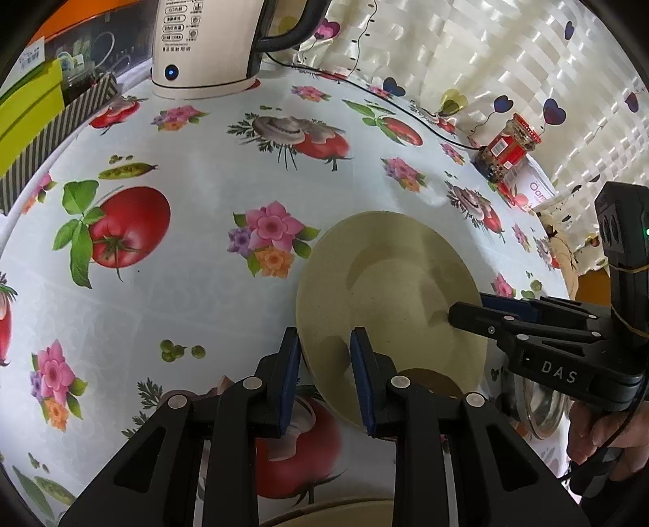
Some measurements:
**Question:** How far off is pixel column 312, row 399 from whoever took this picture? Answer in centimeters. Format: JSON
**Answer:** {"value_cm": 12.4}

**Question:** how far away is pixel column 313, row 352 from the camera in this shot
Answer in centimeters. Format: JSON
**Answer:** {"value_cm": 11.3}

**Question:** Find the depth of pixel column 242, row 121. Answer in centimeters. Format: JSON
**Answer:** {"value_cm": 20.4}

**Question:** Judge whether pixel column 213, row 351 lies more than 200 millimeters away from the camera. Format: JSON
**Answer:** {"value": false}

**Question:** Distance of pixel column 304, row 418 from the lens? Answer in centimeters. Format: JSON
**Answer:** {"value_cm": 11.7}

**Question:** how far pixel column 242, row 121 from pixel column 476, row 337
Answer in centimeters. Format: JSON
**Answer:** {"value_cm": 27.9}

